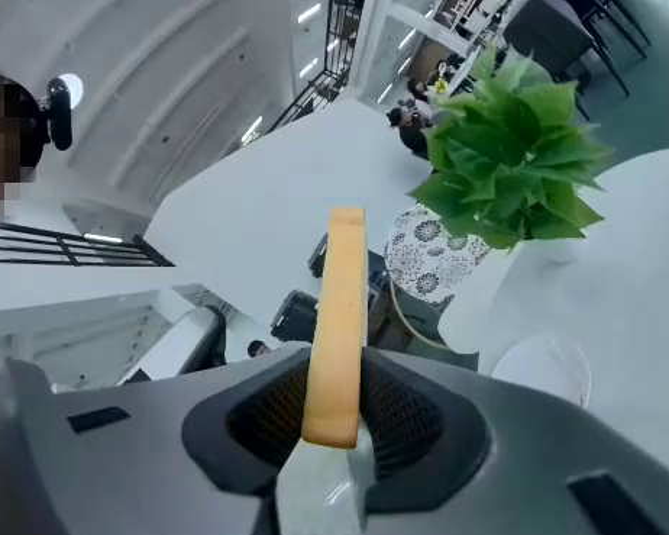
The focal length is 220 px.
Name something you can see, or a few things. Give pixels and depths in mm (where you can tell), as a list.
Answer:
- plate [540,374]
- slice [338,308]: 111 mm

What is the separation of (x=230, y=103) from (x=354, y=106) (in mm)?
4483

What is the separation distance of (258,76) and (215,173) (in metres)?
5.126

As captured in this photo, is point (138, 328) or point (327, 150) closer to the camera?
point (138, 328)

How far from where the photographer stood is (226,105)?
16.501 feet

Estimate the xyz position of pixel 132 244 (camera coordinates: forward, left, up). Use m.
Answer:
(2.795, 3.277, 0.287)

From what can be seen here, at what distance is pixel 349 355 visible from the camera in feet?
0.338

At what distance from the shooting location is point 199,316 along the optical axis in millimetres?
144

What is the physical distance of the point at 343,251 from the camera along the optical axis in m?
0.121

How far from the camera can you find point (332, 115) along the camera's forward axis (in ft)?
10.411

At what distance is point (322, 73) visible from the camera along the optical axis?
474.2 cm

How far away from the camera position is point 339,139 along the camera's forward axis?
10.328 feet

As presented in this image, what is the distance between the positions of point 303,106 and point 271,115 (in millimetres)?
2793

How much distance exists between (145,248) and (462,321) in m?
4.161

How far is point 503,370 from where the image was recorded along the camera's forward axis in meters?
0.272

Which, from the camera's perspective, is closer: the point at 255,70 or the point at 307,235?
the point at 307,235

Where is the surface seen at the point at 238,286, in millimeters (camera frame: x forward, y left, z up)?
(2988, 1370, -287)

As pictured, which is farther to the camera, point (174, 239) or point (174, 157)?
point (174, 157)
